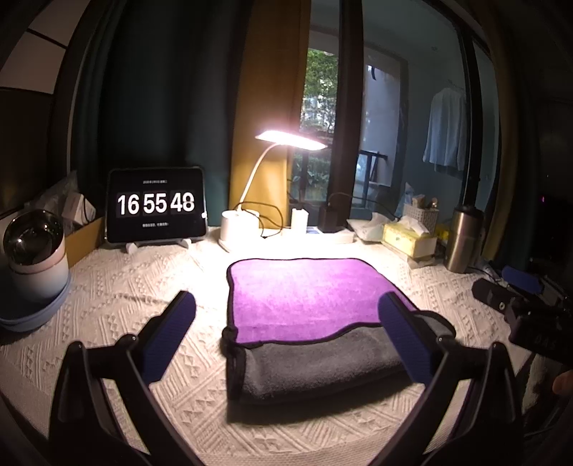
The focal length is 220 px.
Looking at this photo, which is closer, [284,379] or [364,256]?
[284,379]

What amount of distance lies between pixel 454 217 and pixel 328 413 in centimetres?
49.9

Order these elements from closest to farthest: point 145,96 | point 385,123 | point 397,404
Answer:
point 397,404
point 145,96
point 385,123

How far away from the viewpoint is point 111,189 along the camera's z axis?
1.246ft

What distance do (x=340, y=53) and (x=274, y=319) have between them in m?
0.836

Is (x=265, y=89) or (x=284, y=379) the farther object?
(x=265, y=89)

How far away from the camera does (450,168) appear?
1.480 m

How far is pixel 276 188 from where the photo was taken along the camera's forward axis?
533 mm

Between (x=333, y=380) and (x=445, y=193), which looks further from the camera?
(x=445, y=193)

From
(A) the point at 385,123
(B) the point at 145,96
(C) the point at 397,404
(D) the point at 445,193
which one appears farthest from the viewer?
(A) the point at 385,123

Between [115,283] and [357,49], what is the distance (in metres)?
0.935

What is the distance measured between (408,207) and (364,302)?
1.425ft

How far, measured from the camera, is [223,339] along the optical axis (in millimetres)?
223

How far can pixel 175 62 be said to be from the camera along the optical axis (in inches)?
14.39

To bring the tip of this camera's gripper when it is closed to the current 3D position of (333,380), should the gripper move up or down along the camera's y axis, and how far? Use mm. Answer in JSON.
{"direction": "down", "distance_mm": 104}

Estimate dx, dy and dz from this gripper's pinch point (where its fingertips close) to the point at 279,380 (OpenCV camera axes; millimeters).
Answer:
(-4, 98, 34)

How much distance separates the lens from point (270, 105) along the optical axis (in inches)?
17.72

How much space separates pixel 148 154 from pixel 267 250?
384 mm

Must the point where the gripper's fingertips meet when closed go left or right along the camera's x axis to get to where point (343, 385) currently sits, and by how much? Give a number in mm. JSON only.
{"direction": "right", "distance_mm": 57}

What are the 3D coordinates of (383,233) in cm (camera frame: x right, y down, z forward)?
(26.7, 0.4, 55.0)

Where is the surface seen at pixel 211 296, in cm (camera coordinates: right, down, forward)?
(-11.0, 9.7, 30.7)

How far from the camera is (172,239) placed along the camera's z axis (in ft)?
1.462

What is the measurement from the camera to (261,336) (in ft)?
0.783

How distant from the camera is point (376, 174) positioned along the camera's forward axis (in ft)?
7.912

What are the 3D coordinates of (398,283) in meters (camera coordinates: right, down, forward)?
(0.224, 0.103, 0.385)

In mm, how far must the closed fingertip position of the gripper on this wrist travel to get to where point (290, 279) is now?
248

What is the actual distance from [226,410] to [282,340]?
0.364ft
